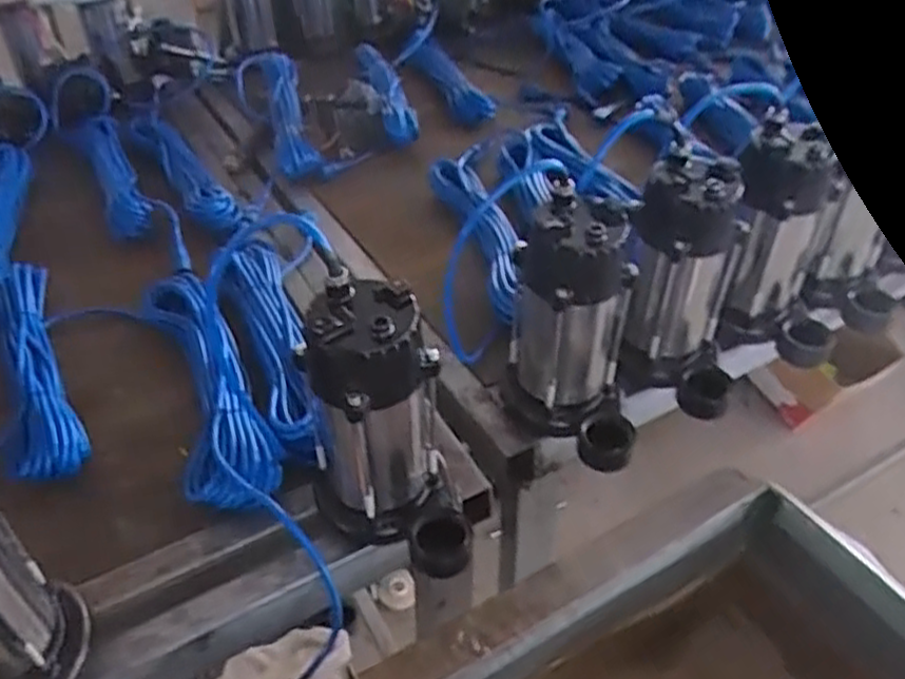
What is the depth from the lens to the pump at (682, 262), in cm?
77.4
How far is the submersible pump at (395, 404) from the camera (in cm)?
63.5
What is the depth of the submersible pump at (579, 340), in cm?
72.6
